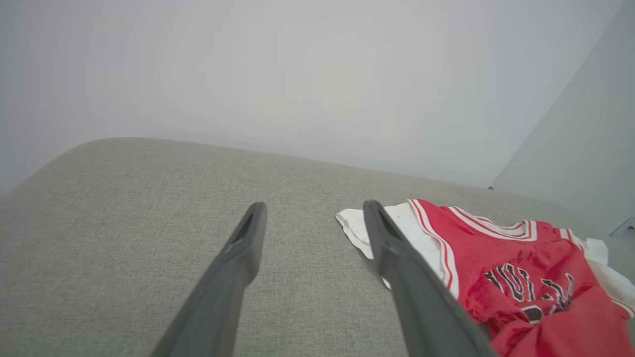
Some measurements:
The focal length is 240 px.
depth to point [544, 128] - 70.6 centimeters
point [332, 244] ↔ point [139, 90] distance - 50.4 centimeters
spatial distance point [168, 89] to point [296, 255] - 45.3 centimeters
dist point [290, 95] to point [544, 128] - 77.3 centimeters
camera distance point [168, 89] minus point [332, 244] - 22.2 centimeters
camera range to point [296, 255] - 25.2 centimeters
